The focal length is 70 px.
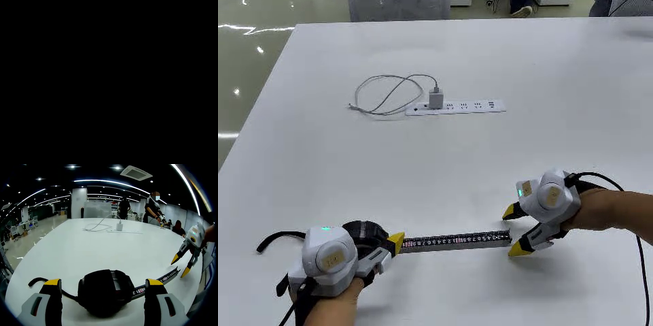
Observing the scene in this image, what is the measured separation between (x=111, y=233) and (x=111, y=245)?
171 mm

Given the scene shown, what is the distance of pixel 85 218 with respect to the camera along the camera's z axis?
95.5cm

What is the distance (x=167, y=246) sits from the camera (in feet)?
1.265

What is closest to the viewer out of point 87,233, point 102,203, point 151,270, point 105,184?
point 151,270

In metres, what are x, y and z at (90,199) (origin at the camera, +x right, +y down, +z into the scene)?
(-1.359, -3.543, 4.792)

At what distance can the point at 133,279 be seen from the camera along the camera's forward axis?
17.8cm

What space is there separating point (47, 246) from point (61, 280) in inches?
8.79

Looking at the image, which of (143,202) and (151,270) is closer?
(151,270)

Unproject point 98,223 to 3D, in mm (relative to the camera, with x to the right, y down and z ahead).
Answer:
(-97, -217, 700)

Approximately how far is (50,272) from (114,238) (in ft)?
1.124

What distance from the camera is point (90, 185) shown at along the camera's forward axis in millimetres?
3322

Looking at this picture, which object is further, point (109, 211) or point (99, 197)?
point (99, 197)

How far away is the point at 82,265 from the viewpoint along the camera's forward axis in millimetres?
205

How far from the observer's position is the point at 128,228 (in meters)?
0.650

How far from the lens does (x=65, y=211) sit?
163.90 inches

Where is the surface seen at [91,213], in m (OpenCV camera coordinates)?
(-0.257, -0.506, 1.062)

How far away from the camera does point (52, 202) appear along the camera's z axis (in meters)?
3.635

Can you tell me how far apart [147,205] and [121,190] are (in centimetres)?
469.2

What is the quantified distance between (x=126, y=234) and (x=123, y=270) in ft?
1.121

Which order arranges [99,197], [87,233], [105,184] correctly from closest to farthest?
[87,233] < [105,184] < [99,197]

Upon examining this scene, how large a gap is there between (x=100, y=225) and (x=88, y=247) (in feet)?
1.317

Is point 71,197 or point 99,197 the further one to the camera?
point 99,197

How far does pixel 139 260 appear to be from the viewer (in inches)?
9.93
